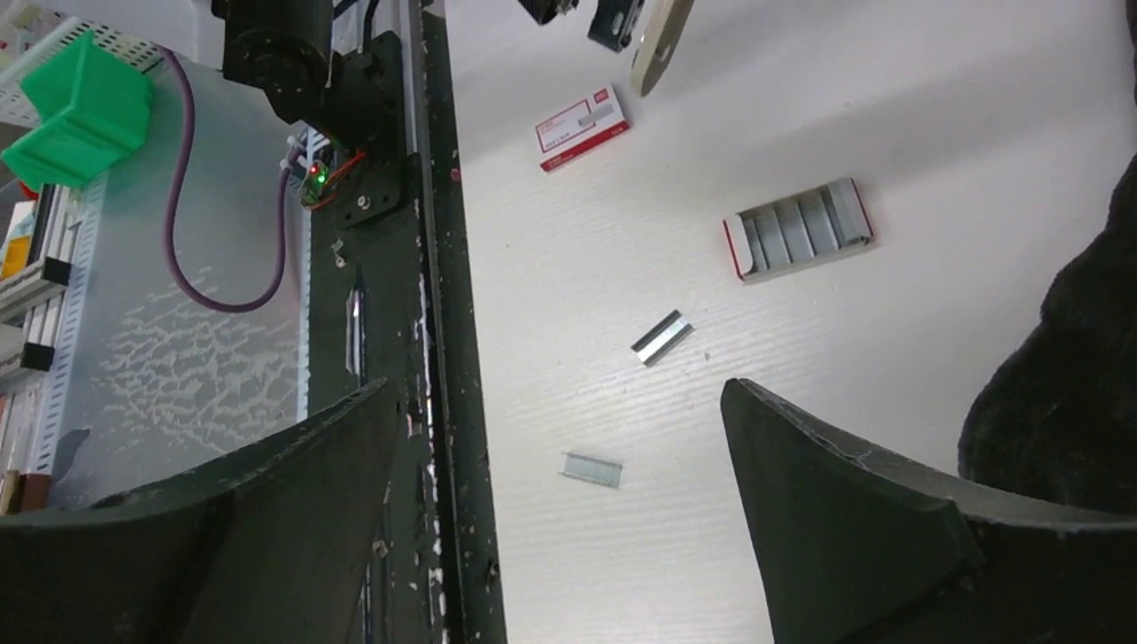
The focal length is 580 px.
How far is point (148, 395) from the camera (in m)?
0.544
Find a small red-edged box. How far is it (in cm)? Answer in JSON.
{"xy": [590, 121], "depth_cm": 40.4}
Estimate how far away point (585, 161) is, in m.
0.410
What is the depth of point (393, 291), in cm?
44.9
